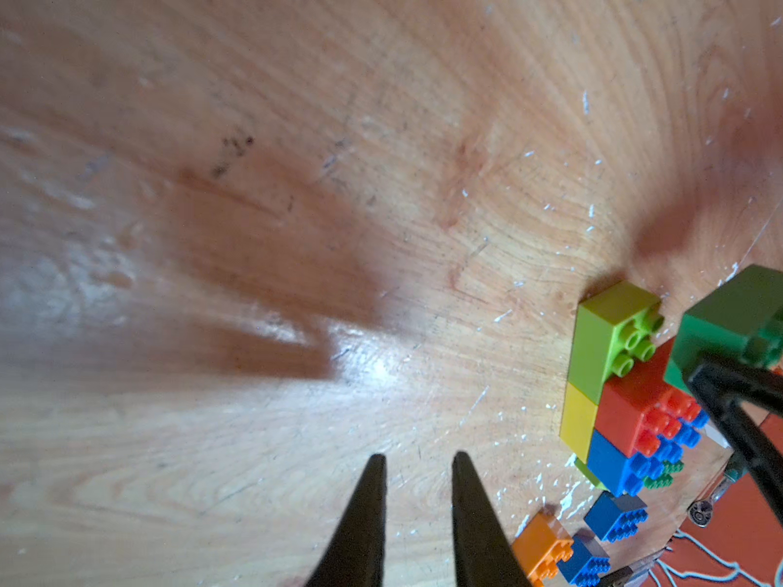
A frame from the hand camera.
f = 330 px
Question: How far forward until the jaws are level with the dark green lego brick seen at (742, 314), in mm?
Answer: 49 millimeters

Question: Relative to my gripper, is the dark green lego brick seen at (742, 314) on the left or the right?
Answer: right

